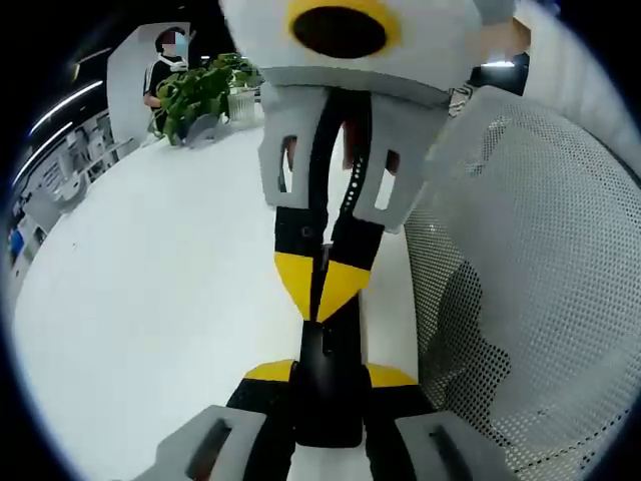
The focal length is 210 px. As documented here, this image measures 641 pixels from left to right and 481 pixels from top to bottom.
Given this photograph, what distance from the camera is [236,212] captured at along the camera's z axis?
22.8 centimetres

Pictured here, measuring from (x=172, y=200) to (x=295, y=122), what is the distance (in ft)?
0.935

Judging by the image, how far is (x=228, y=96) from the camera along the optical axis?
0.422 metres

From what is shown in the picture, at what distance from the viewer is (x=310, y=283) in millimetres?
111

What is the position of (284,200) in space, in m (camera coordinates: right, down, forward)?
(-0.022, -0.027, 0.096)

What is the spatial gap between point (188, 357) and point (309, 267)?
11.4cm

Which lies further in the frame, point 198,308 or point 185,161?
point 185,161

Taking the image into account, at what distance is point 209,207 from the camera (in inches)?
9.24

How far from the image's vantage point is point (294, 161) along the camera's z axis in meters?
0.086

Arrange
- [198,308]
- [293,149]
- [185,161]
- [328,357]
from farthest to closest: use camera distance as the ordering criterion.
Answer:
[185,161] > [198,308] > [328,357] > [293,149]

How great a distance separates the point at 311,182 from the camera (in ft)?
0.298

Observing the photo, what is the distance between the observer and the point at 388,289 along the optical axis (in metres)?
0.168

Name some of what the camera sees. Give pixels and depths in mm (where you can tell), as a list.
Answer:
- slim black remote control (327, 400): 94 mm
- white table (150, 280): 153 mm
- person (165, 66)
- potted green plant (200, 91)

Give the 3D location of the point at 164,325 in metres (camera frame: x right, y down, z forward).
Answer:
(-0.136, 0.055, 0.127)

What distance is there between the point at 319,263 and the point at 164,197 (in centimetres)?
31.8

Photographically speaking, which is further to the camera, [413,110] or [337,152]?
[337,152]

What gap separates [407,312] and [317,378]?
0.087 m

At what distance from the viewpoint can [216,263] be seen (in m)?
0.176
